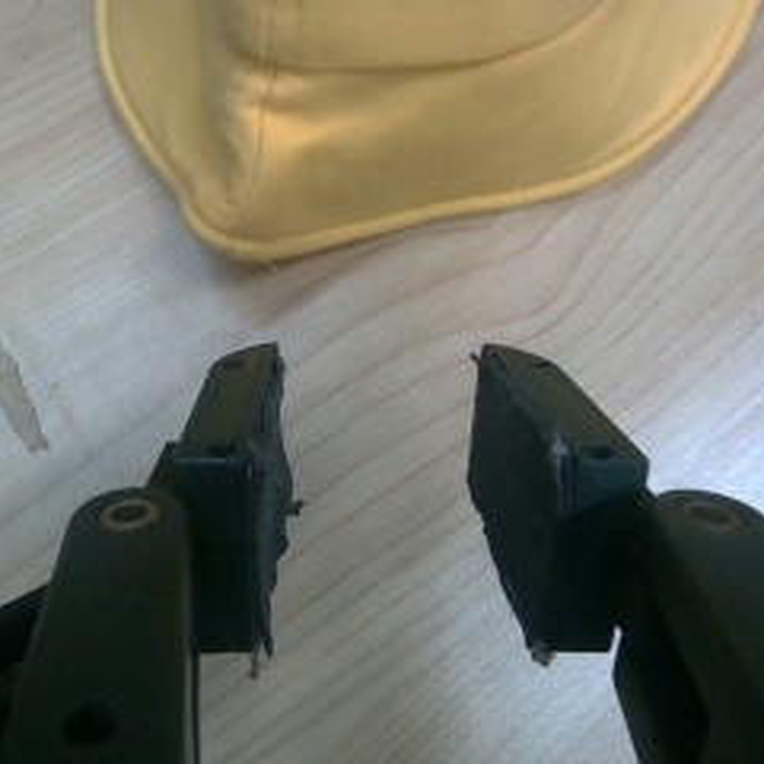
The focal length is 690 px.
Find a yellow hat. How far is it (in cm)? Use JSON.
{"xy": [342, 119], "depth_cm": 13.6}
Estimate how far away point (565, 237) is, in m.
0.169
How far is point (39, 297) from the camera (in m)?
0.173
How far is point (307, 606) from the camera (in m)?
0.155
